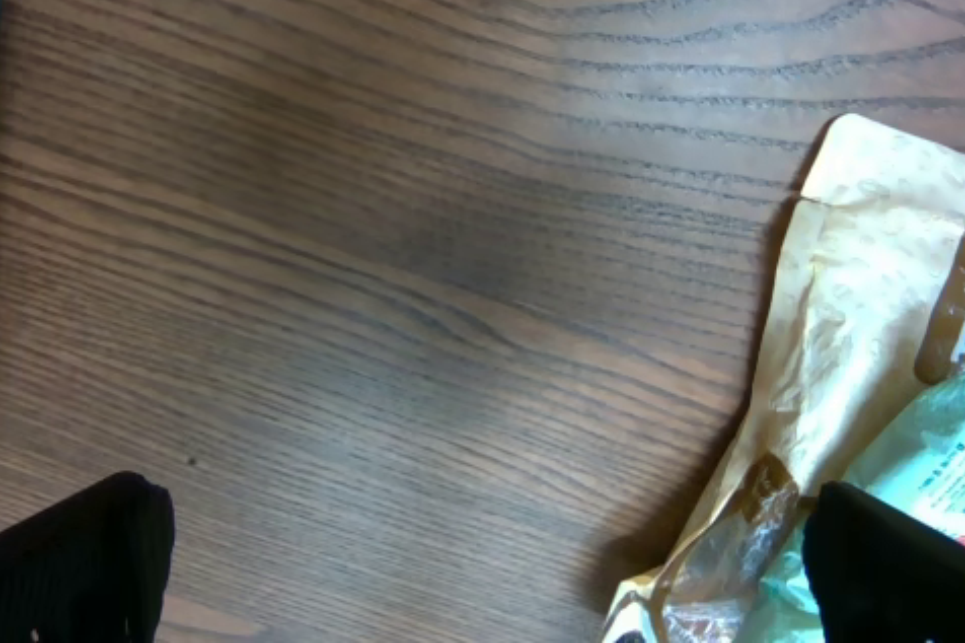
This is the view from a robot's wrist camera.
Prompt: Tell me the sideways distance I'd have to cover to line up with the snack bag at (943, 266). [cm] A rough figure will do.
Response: 14 cm to the right

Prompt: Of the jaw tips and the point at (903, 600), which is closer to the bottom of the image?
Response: the point at (903, 600)

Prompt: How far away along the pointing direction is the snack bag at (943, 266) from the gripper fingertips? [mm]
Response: 101 mm

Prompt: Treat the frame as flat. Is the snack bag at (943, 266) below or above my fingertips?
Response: above

